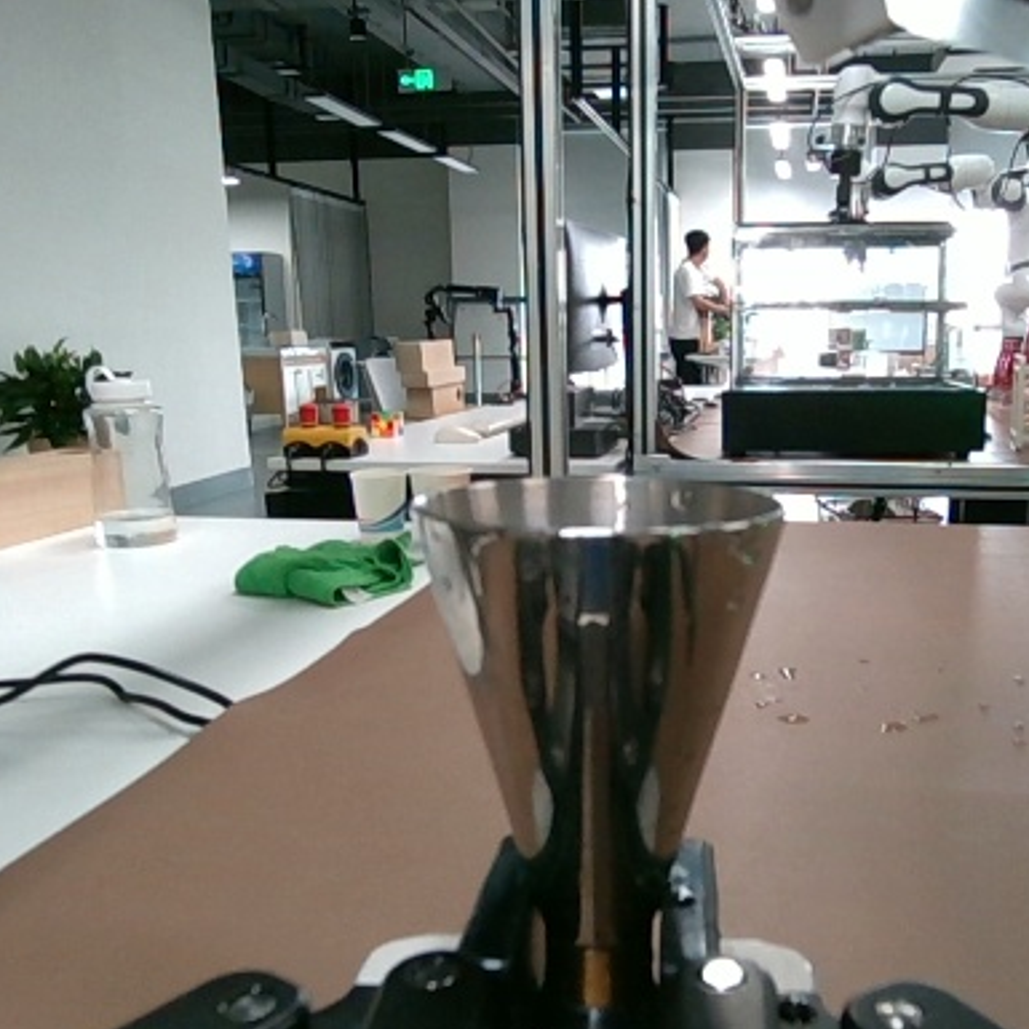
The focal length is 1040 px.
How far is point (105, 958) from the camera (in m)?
0.409
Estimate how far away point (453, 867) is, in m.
0.478
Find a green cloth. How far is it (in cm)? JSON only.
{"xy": [330, 573], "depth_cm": 99.6}
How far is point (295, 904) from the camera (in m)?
0.448
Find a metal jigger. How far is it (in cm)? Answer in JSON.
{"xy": [597, 597], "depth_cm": 11.5}
